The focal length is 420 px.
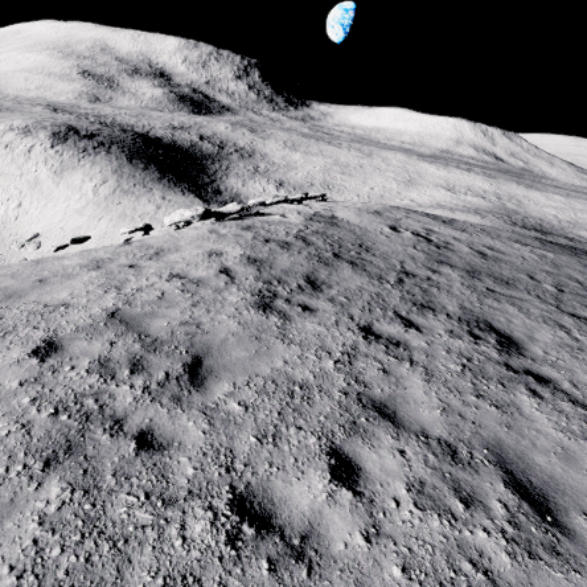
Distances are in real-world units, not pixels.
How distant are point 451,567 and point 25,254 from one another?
62.5 metres

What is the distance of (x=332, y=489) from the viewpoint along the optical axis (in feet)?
14.0

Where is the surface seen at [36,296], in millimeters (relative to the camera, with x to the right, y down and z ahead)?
(-4279, 11, 7610)

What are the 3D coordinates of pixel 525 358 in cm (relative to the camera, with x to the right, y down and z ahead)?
(412, 115, 726)

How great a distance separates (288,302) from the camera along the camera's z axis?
8.31m

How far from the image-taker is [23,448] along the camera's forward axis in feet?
14.4

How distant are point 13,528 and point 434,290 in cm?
867

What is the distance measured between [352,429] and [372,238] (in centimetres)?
996

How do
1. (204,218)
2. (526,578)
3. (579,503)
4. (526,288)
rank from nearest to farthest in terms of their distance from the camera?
(526,578)
(579,503)
(526,288)
(204,218)

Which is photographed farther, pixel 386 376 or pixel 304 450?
pixel 386 376

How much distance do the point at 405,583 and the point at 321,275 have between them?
277 inches

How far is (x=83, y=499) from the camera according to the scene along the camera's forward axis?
13.0 feet

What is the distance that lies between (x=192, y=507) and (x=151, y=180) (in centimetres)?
7225

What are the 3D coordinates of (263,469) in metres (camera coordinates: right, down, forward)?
(-0.27, 1.72, 4.42)

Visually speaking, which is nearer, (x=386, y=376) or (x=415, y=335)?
(x=386, y=376)

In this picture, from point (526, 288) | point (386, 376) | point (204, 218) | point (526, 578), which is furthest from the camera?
point (204, 218)

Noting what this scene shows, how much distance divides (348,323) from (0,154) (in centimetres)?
7746

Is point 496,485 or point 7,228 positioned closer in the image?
point 496,485

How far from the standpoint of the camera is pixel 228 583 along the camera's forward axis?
3.41 meters

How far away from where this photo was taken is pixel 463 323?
8.39 m

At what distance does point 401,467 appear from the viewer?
4.63 metres

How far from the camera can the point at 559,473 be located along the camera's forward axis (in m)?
4.76

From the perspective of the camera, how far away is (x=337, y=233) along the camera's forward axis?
14.3 metres
